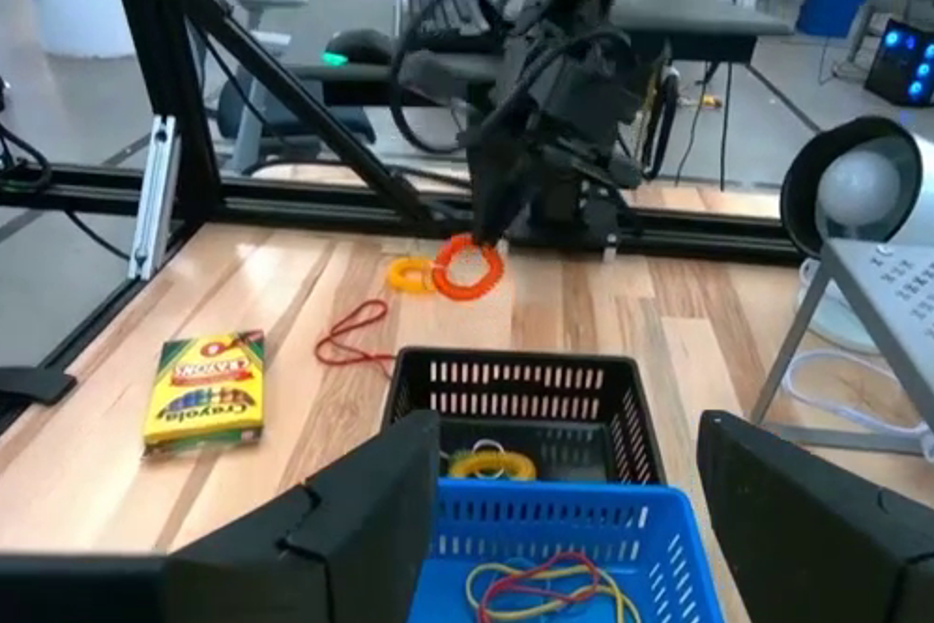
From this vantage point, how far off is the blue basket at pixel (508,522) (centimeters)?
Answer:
Close to 32.3 cm.
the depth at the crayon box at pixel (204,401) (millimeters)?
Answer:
It's roughly 407 mm from the lens.
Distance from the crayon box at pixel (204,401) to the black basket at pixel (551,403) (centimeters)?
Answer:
Just about 23.4 cm.
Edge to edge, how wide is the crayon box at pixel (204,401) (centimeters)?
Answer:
Best guess: 7.3 cm.
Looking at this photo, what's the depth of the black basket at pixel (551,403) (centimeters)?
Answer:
Estimated at 41.5 cm.
